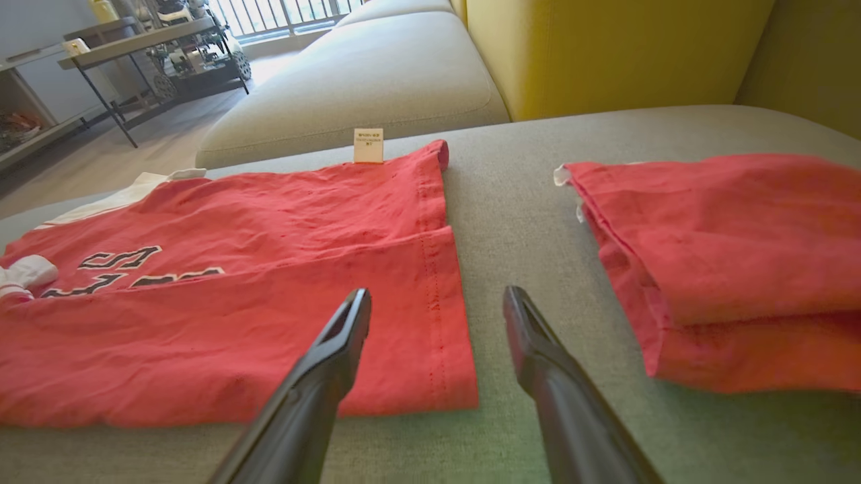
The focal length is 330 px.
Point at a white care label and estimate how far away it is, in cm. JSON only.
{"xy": [368, 136], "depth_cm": 29.4}
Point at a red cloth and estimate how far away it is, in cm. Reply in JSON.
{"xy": [728, 230], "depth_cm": 12.5}
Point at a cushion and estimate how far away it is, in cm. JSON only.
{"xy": [393, 76], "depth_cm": 61.8}
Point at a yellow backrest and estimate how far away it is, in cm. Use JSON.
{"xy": [584, 56], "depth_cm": 43.9}
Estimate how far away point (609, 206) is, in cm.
14.5
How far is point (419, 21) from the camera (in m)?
1.075
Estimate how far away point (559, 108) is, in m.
0.489
